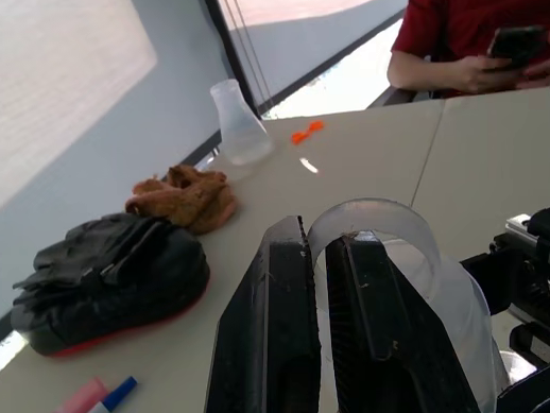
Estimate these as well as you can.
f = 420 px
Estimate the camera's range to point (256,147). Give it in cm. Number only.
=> 70.2
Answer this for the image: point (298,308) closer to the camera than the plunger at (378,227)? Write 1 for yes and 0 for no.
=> 1
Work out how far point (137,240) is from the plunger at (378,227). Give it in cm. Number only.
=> 41.7
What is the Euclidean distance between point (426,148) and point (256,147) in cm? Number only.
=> 27.3
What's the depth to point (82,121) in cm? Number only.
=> 78.3
